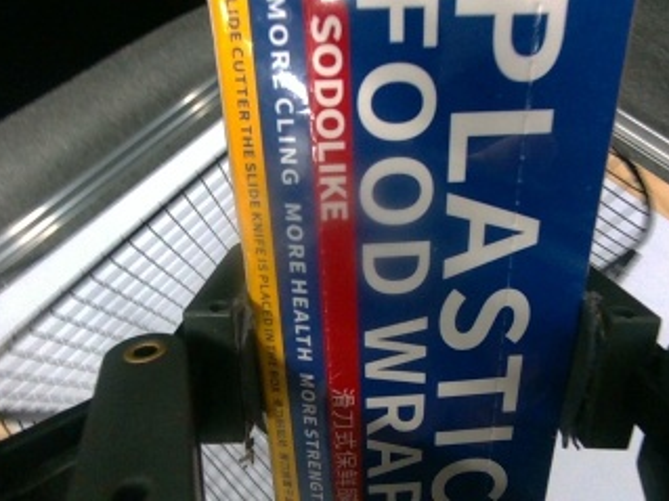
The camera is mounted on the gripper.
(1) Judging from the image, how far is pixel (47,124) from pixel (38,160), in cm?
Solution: Estimated: 8.9 cm.
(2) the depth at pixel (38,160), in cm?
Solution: 96.2 cm, roughly.
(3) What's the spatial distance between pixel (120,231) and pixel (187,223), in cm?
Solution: Around 6.0 cm.
